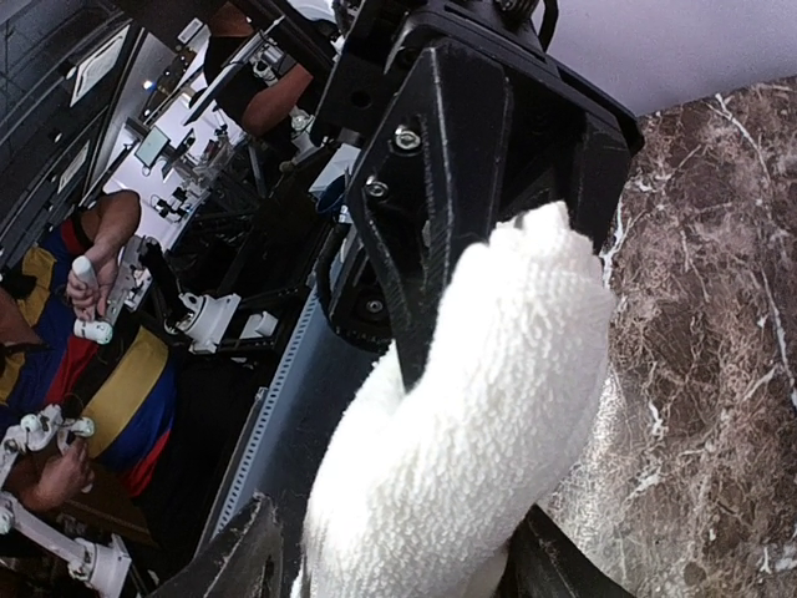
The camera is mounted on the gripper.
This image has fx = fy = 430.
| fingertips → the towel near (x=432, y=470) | 4.4 cm. |
